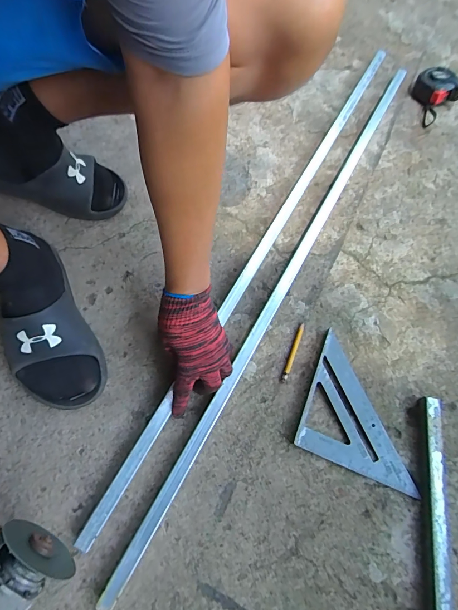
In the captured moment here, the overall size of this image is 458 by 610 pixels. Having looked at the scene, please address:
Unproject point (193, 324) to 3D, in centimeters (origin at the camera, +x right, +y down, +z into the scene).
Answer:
(-4.6, 2.5, 43.8)

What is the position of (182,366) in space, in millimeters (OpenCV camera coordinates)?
(-60, 80, 441)

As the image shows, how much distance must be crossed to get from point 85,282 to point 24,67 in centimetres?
28.7

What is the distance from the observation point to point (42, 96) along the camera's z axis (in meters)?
0.434

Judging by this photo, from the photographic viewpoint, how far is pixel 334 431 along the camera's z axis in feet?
1.578

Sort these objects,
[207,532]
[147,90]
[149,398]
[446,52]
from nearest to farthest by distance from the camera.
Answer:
[147,90], [207,532], [149,398], [446,52]

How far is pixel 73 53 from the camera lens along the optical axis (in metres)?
0.365

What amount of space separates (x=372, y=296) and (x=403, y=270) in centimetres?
7.5

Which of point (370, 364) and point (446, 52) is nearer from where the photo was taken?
point (370, 364)

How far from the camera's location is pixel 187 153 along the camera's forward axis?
0.307 m

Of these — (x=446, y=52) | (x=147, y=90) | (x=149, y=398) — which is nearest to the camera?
(x=147, y=90)

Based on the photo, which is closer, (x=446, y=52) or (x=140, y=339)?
(x=140, y=339)

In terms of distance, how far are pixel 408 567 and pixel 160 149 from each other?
1.827ft

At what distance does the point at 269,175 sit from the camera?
64.8 cm

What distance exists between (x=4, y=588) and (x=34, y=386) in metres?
0.225

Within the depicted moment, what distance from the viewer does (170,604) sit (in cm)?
40.1

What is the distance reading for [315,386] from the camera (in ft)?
1.632

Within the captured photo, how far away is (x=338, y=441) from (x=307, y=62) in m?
0.450

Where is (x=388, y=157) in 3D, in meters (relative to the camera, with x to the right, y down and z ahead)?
(0.313, -0.290, 0.668)

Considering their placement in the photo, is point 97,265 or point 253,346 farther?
point 97,265

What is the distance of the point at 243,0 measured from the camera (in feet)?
0.966

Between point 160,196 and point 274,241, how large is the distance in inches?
10.92

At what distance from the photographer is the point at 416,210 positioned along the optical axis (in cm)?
61.9
